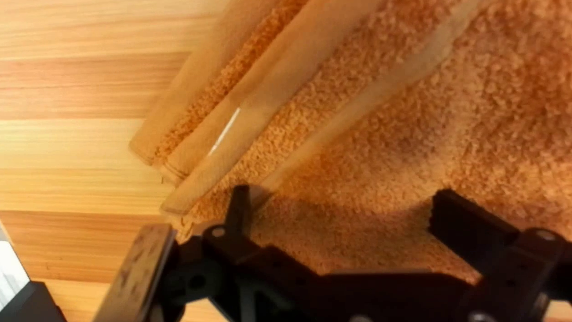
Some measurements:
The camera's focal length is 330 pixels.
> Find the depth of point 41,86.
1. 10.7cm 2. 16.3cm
2
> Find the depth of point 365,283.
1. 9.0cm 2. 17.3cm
1
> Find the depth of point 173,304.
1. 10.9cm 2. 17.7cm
1
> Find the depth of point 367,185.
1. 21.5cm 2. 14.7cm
2
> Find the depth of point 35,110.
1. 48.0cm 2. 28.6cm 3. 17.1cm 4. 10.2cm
3
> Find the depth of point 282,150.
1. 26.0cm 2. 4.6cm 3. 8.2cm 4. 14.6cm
4
